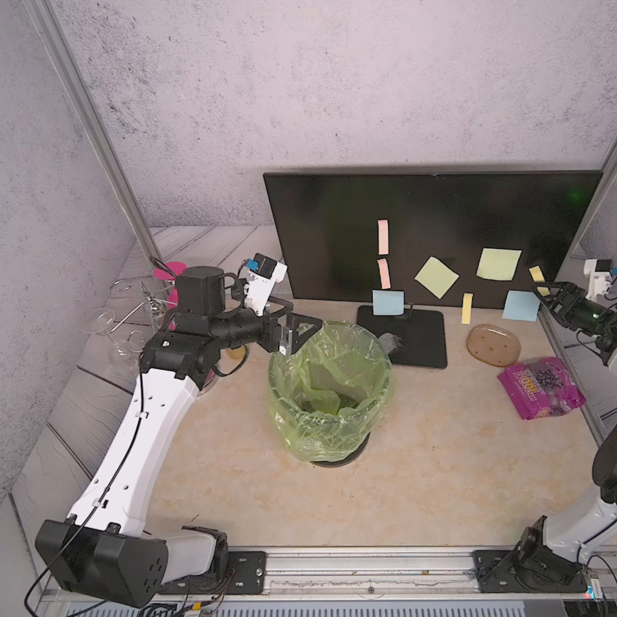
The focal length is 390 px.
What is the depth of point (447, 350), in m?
1.091
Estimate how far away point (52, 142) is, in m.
0.750
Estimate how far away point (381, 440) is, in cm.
93.0
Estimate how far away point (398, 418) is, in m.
0.966
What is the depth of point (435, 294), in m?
0.897
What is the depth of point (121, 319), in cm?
79.5
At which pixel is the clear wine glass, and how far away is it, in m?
(102, 320), 0.803 m
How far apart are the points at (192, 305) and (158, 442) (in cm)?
18.3
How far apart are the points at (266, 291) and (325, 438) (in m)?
0.294
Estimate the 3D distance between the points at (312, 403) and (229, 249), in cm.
52.5
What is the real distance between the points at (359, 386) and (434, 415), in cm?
23.2
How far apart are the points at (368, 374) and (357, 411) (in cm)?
15.1
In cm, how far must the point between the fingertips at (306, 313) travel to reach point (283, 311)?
5.2
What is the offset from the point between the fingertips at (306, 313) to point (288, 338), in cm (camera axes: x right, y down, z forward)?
-2.0, 4.0, -9.5
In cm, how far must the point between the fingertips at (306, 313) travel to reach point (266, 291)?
10.8
